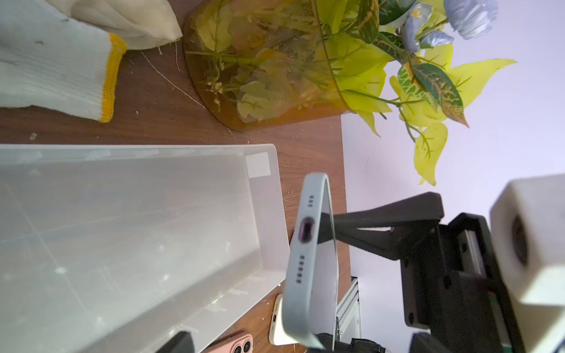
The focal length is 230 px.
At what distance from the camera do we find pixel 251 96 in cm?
28.4

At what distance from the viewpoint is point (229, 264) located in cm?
31.0

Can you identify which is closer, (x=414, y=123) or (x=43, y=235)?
(x=43, y=235)

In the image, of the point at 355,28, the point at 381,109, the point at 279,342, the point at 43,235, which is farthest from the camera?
the point at 279,342

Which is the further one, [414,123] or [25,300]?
[414,123]

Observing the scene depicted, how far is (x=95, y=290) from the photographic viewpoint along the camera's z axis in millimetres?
195

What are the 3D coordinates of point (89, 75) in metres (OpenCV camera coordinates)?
(-0.145, -0.071, 0.195)

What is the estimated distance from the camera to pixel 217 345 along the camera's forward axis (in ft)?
0.91

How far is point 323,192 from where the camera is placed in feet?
0.36

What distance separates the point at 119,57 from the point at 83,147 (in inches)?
3.04

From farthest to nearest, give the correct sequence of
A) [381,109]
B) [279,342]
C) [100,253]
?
[279,342] > [381,109] > [100,253]

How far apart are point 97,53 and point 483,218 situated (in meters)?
0.29

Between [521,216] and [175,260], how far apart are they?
27.6 centimetres

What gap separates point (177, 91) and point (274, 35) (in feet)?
0.40

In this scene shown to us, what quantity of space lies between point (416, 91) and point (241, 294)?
0.29 meters

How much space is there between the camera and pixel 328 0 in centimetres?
21.3

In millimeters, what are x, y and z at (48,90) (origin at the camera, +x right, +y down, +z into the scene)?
(-161, -55, 180)

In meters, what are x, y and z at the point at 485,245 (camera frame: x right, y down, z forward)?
(0.123, 0.039, 0.129)

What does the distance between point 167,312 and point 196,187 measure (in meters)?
0.13

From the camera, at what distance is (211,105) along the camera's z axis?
12.01 inches

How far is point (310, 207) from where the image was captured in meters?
0.10

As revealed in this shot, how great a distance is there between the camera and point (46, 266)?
17.5cm

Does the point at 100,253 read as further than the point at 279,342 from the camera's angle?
No
